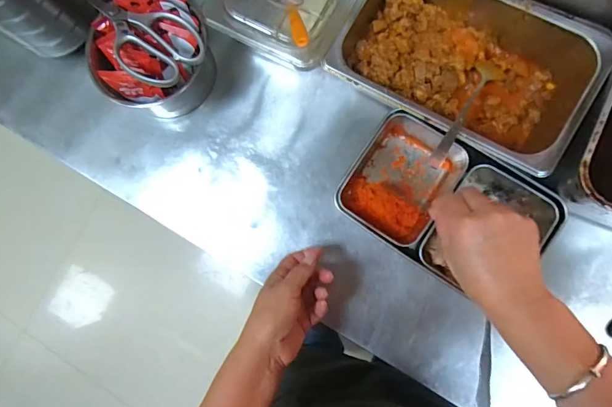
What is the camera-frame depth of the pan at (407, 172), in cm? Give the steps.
Edges: (434, 128), (367, 229)
True size across the view ≈ 14.8 cm
Apparent size = √((434 - 367)² + (229 - 128)²) = 121 px
Focal length ≈ 420 px
Depth = focal length · true size / apparent size = 420 · 14.8 / 121 = 51.4 cm
